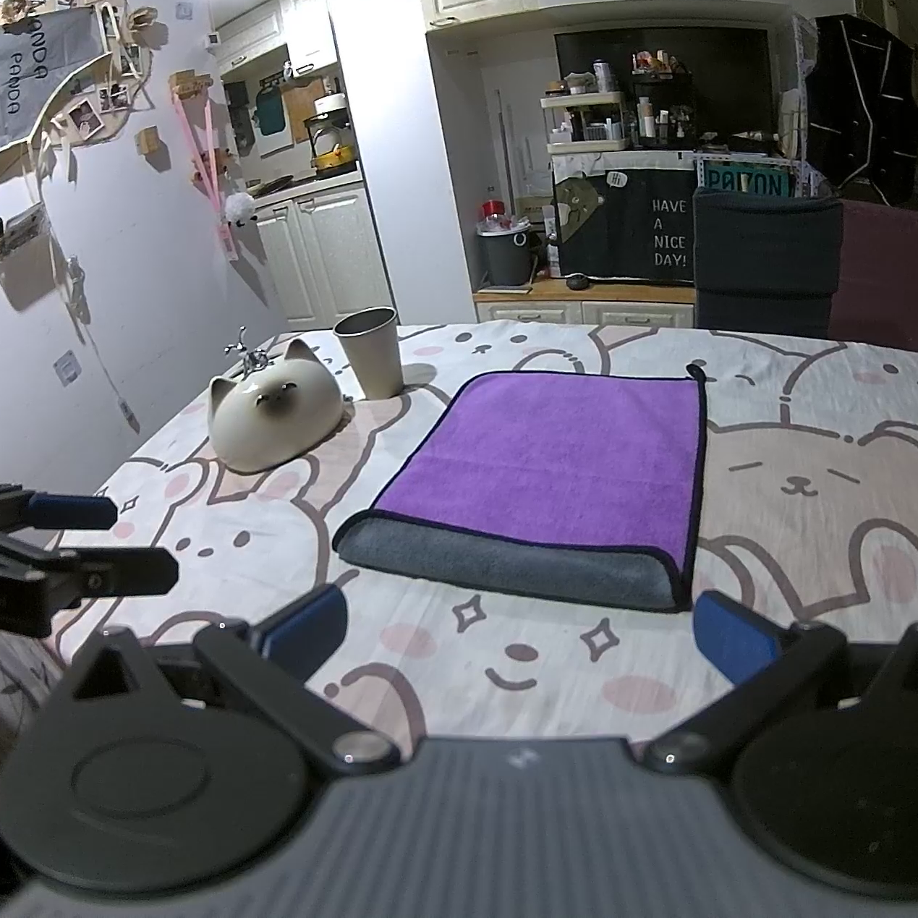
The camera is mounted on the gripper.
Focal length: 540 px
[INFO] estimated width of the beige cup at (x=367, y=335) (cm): 7
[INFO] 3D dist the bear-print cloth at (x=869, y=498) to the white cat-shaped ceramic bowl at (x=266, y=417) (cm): 64
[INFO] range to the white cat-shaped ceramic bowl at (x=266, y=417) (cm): 57
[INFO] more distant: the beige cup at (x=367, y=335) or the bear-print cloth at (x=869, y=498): beige cup
